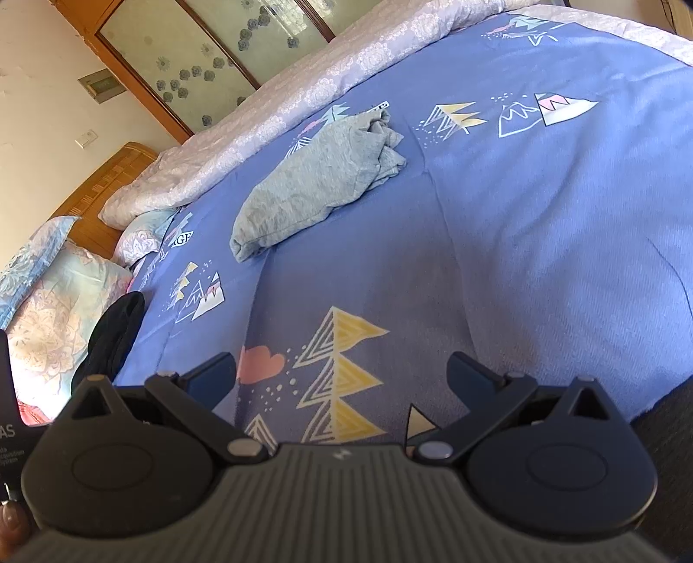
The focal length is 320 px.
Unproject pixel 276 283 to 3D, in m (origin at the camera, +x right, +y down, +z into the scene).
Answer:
(-0.077, 0.005, 0.385)

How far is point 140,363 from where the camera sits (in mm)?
508

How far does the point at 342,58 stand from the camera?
0.78m

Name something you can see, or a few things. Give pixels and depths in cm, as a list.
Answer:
- grey pants (318, 181): 41.6 cm

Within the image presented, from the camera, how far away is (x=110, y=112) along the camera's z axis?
1510 mm

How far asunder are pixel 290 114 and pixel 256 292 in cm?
66.1

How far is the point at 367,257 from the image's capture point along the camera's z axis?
0.32m

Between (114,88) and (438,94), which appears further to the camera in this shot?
(114,88)

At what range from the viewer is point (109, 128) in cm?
148.3

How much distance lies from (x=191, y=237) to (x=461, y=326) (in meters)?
0.76

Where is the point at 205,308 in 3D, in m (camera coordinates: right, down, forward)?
(-0.210, 0.045, 0.473)

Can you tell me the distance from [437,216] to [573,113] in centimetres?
21.5

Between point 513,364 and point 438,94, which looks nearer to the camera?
point 513,364

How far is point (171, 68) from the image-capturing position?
67.40 inches

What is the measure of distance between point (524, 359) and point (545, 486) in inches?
5.78

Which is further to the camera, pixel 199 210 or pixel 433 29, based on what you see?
pixel 199 210

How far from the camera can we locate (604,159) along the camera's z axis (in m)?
0.20

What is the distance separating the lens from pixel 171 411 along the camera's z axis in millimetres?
67
